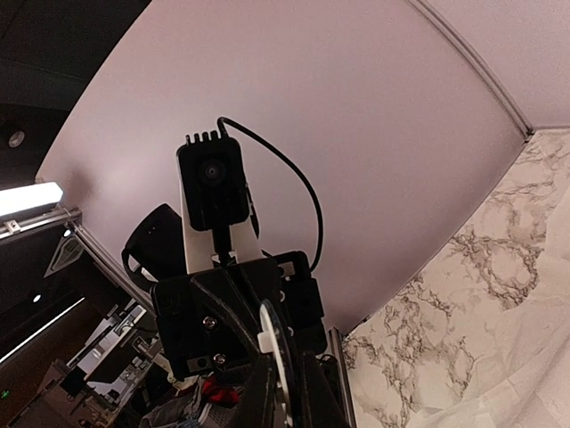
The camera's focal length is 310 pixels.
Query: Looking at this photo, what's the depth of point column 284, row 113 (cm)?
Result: Close to 65.4 centimetres.
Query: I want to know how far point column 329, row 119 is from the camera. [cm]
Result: About 65.0 centimetres.
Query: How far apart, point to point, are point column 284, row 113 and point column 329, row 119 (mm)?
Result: I get 101 millimetres.
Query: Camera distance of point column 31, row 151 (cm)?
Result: I'd say 207.1 centimetres.
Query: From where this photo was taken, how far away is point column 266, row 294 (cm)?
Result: 14.2 centimetres, roughly.
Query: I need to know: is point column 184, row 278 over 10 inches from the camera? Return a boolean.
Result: False
